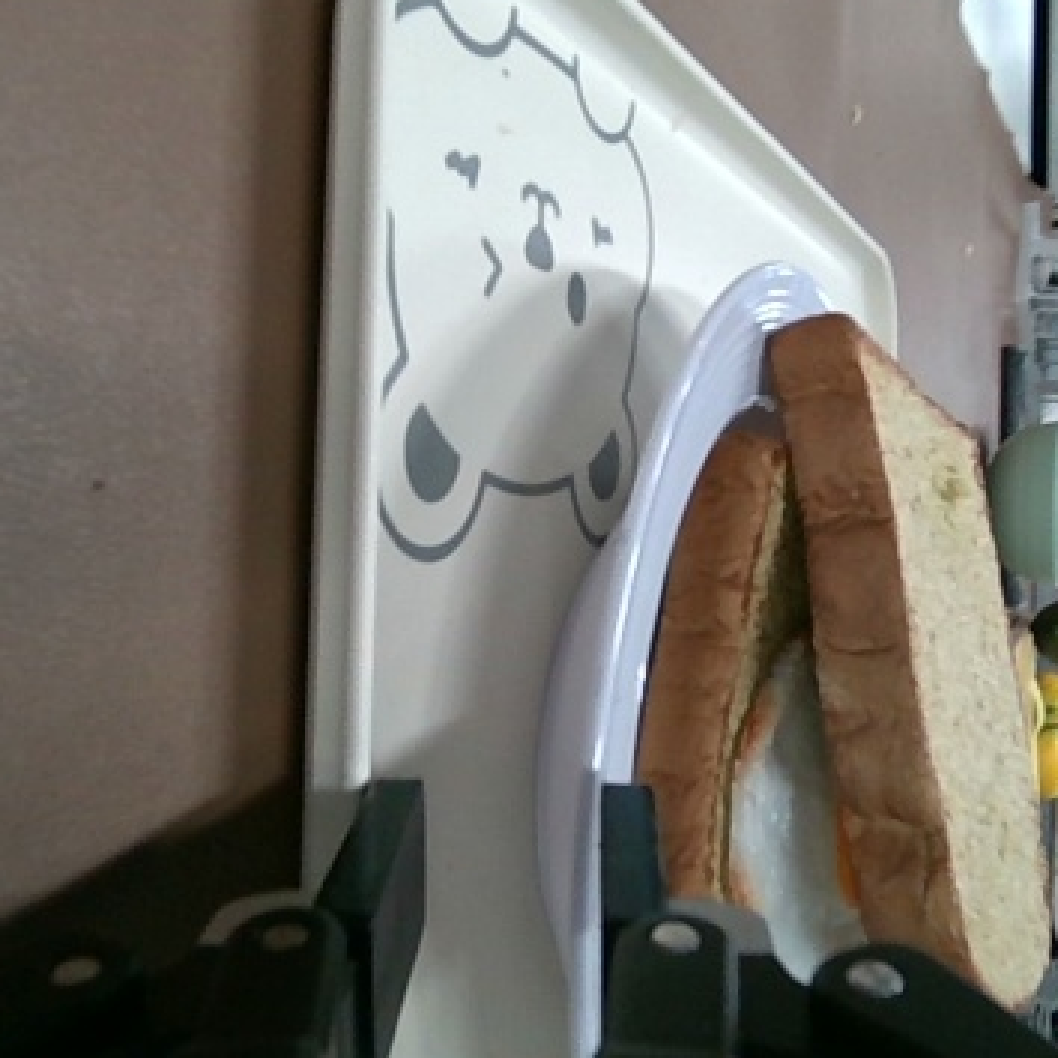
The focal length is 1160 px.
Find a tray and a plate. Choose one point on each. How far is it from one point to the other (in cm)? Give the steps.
Tray: at (551, 186), depth ~ 22.8 cm
Plate: at (590, 715), depth ~ 18.5 cm
Offset across the image ~ 9.5 cm
Depth offset = 22.8 - 18.5 = 4.3 cm
Straight-line distance = sqrt(offset across the image**2 + depth offset**2) = sqrt(9.5**2 + 4.3**2) = 10.4 cm
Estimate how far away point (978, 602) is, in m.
0.29
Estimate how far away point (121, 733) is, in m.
0.14
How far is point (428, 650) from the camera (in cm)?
19.1
